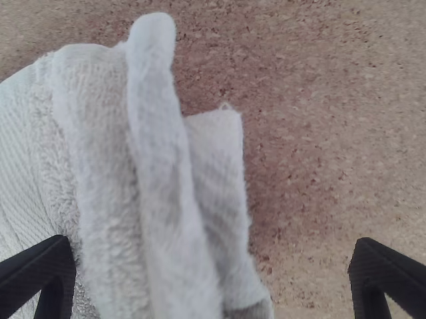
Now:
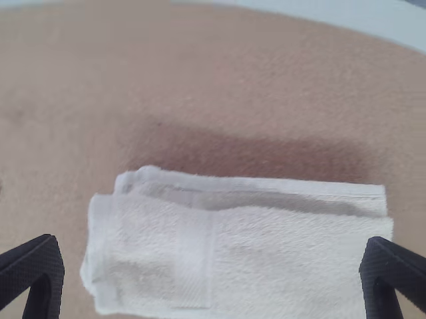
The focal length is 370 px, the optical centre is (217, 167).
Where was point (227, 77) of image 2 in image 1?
out of view
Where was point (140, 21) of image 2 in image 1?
out of view
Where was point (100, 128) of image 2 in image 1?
out of view
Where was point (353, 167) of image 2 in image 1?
out of view
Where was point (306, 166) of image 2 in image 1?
out of view
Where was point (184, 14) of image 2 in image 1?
out of view
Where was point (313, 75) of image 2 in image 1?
out of view
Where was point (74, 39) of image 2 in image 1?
out of view
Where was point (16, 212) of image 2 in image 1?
out of view
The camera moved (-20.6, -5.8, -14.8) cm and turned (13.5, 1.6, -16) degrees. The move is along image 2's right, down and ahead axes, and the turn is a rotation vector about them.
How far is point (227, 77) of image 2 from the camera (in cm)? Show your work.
Match in image 1: out of view, so can't triangulate
Estimated depth: about 28.0 cm
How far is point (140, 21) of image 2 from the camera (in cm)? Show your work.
Match in image 1: out of view, so can't triangulate
Estimated depth: about 28.9 cm
